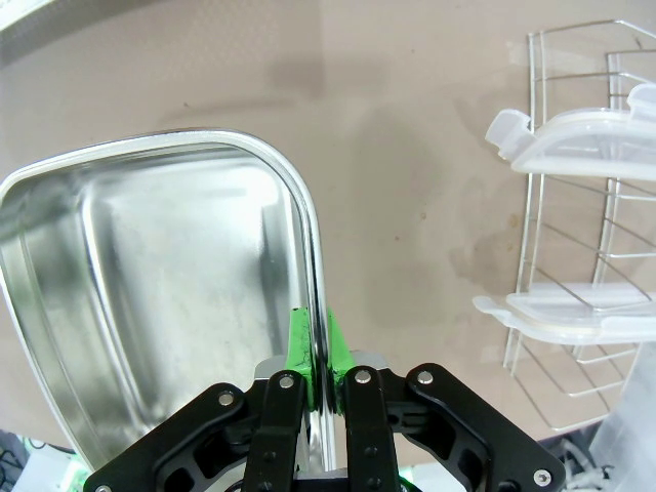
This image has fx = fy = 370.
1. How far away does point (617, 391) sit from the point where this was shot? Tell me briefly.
The range from the camera to point (617, 391) is 333mm.
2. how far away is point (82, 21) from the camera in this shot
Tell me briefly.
The camera sees point (82, 21) at a depth of 212mm.
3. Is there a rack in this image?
Yep
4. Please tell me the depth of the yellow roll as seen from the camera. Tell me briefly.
The camera can't see the yellow roll from here.
